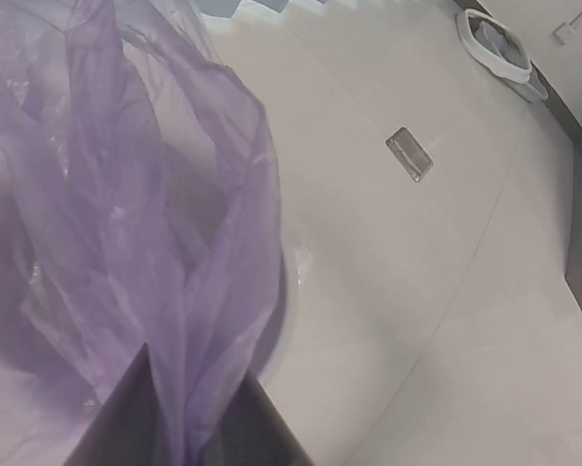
From the camera, how far is the spot at pixel (366, 88)? (in mm) Answer: 887mm.
Of the spot at pixel (376, 38) and the spot at pixel (405, 169), which is a longer way from the camera? Answer: The spot at pixel (376, 38).
Estimate depth: the spot at pixel (250, 12). (in mm) Answer: 771mm.
Estimate the camera's range to the spot at pixel (424, 245). (in mm) Answer: 781mm.
How distant is the spot at pixel (405, 169) from the spot at pixel (250, 12)? (in mm) Answer: 499mm.
Depth of the spot at pixel (402, 73) from the viewer? (in mm) Answer: 1021mm.
Please report the distance between the lens and the spot at pixel (406, 146). (in mm) Answer: 879mm.
